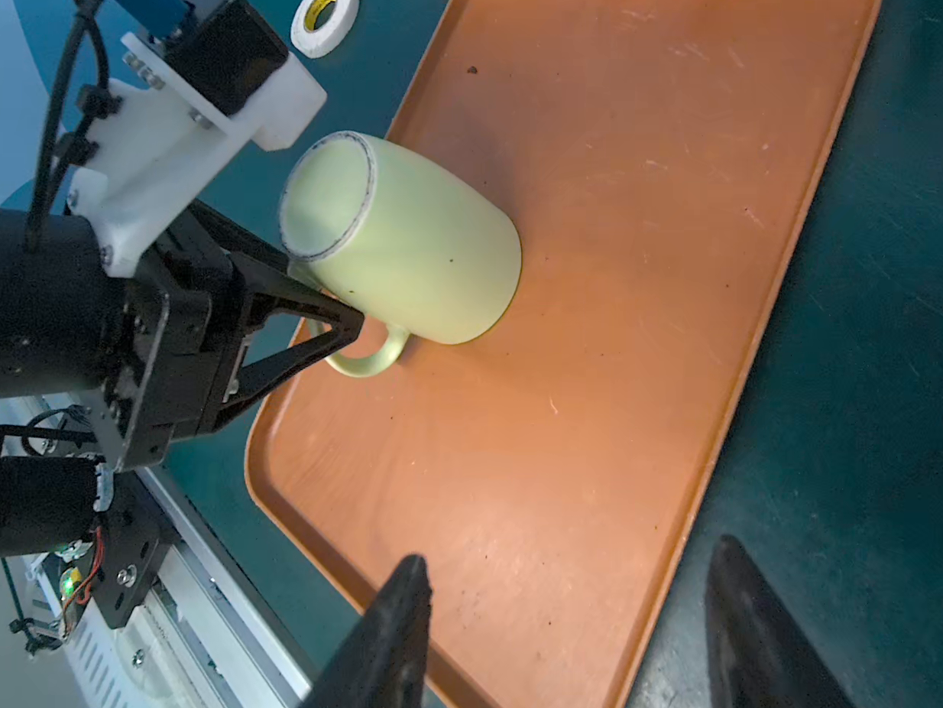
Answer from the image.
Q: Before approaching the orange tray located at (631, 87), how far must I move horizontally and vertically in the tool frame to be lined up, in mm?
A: Right 50 millimetres, up 54 millimetres
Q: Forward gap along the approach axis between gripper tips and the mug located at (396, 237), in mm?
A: Approximately 151 millimetres
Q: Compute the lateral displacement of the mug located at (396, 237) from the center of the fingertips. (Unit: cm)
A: Left 6.5 centimetres
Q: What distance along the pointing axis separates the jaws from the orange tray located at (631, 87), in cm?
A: Approximately 24.9 centimetres
